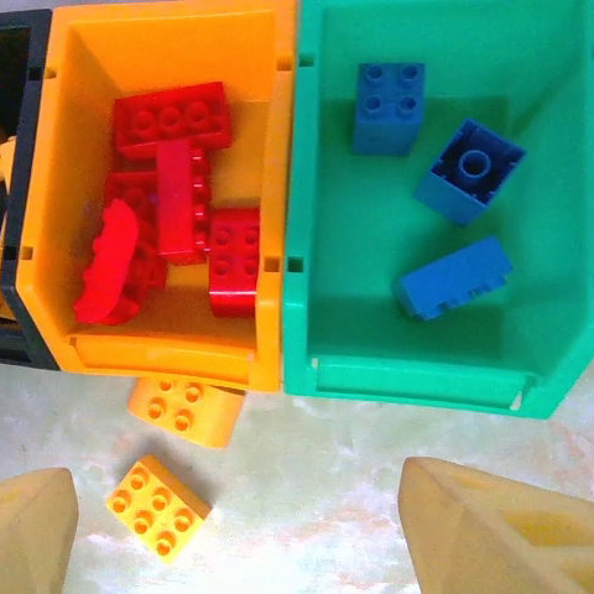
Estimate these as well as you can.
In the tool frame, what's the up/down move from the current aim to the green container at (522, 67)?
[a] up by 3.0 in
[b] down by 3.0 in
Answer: a
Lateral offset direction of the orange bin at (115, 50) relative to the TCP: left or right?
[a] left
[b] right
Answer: a
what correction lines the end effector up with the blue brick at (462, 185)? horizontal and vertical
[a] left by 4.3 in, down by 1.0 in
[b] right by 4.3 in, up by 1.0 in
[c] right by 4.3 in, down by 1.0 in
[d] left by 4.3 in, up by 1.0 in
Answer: b
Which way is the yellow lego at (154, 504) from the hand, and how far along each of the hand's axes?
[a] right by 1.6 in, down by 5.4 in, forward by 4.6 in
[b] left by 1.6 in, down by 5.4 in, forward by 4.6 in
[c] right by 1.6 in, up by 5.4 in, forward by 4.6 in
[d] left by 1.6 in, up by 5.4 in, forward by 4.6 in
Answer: b
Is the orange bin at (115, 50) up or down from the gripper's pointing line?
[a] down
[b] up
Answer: b
